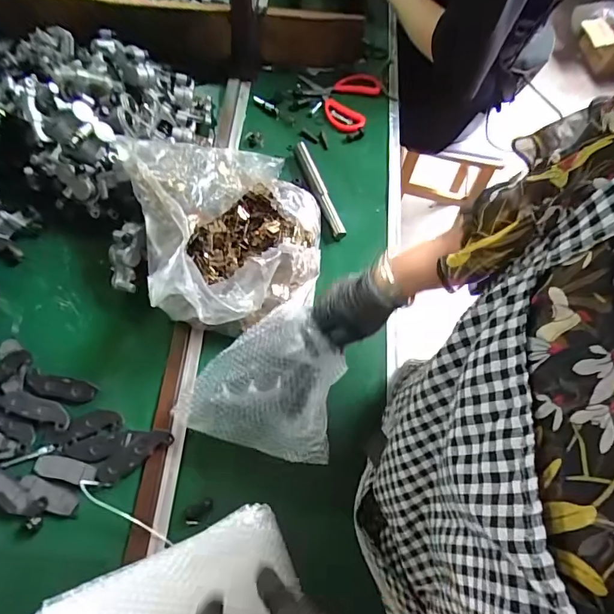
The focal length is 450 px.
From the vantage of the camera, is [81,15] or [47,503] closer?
[47,503]

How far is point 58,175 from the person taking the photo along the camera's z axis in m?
0.652

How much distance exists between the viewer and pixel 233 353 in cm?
53.0

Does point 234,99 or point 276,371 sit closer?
point 276,371

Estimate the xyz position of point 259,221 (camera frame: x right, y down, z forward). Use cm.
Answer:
(-6.4, -11.5, 61.2)

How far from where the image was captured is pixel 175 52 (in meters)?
0.853

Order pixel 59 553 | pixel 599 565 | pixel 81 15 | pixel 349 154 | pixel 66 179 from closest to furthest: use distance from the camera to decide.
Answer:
pixel 599 565 < pixel 59 553 < pixel 66 179 < pixel 349 154 < pixel 81 15

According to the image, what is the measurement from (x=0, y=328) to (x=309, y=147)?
527mm

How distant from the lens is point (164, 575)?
1.363 ft

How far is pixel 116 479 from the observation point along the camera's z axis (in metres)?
0.518

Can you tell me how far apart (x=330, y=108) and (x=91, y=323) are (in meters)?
0.532

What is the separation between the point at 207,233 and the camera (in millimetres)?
586

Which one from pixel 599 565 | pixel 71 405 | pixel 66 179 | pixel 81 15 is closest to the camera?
pixel 599 565

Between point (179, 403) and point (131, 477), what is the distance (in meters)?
0.096

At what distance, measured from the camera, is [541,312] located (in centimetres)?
21.1

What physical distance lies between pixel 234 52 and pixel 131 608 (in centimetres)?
83.9

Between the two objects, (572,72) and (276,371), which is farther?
(572,72)

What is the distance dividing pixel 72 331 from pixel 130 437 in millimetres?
179

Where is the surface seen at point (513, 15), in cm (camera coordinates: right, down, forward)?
(32.2, -45.3, 69.5)

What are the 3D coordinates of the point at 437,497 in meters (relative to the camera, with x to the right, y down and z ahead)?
(0.088, 0.129, 0.299)

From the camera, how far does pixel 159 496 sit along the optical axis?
51.4 cm

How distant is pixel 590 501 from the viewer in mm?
175

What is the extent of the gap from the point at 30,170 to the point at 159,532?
1.701 feet
